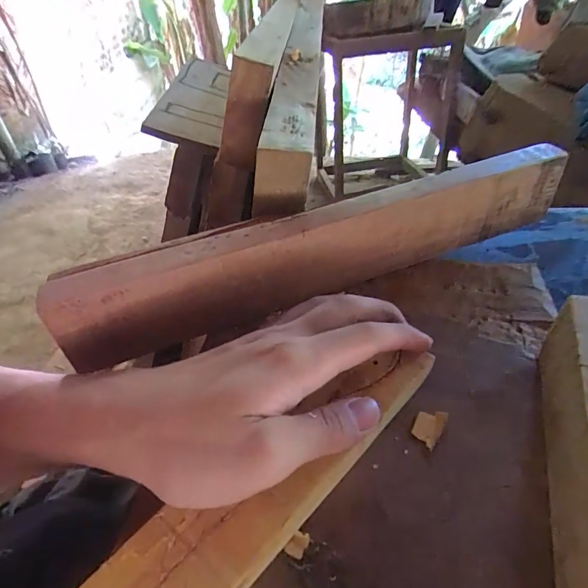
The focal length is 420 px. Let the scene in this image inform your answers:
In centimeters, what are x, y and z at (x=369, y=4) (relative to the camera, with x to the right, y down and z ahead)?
(25.5, -97.8, 141.4)

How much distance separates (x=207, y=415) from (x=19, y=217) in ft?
7.17

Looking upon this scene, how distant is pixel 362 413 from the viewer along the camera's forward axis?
0.19 meters

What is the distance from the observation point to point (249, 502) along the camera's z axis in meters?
0.17

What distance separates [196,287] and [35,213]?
2116 millimetres

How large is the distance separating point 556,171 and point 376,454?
0.24 m

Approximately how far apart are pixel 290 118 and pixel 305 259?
0.395 ft

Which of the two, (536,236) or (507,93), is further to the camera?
(507,93)

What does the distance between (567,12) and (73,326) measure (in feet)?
5.73

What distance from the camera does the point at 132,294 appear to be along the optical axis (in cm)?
23.2

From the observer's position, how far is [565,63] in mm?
1050

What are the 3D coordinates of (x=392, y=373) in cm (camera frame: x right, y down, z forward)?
(5.1, 4.1, 21.6)

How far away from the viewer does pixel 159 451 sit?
0.17 meters

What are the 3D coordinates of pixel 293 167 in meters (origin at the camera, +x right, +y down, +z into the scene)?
(-0.001, -0.083, 0.275)

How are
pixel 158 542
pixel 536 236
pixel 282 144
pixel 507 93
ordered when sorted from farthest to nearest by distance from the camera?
1. pixel 507 93
2. pixel 536 236
3. pixel 282 144
4. pixel 158 542

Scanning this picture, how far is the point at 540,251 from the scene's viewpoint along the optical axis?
344mm

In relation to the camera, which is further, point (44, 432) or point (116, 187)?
point (116, 187)

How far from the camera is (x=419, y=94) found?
180.9 cm

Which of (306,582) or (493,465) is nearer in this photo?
(306,582)

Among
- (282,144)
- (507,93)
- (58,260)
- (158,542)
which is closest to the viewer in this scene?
(158,542)

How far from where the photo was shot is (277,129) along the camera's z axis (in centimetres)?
29.6

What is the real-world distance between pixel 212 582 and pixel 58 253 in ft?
5.74

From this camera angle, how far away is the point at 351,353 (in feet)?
0.63
